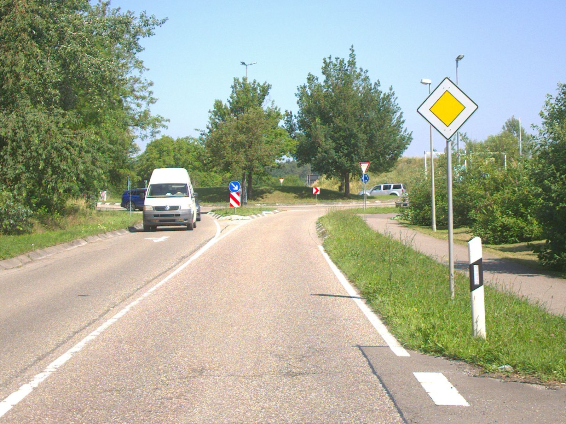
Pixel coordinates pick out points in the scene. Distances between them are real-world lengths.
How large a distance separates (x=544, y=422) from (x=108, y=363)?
4.01m

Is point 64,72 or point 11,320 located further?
point 64,72

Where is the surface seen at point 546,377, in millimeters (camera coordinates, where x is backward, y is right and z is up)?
(-9627, 2091, -1309)

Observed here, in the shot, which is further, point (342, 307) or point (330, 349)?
point (342, 307)

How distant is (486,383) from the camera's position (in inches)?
376

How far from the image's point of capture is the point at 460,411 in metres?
8.35

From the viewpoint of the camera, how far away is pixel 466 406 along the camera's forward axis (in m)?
8.56

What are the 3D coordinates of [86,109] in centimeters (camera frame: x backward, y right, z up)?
(-4659, -757, 392)

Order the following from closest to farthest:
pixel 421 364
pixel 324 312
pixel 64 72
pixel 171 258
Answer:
pixel 421 364
pixel 324 312
pixel 171 258
pixel 64 72

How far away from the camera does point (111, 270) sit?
860 inches

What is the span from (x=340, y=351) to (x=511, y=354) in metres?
1.72

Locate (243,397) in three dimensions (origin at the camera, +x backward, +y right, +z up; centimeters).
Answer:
(-876, -29, -133)

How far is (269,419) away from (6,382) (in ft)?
8.21

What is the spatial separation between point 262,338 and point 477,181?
40121 millimetres

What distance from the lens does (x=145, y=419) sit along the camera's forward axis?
8.01 m

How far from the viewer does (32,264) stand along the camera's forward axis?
24103 mm

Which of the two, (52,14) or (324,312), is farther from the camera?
(52,14)

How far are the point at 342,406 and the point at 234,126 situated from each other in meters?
67.9

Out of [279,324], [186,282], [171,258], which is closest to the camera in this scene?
[279,324]

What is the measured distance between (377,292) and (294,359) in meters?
6.19

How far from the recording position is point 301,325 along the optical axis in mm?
13245

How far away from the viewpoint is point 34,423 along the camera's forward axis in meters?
7.71

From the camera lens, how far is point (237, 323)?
13.3m
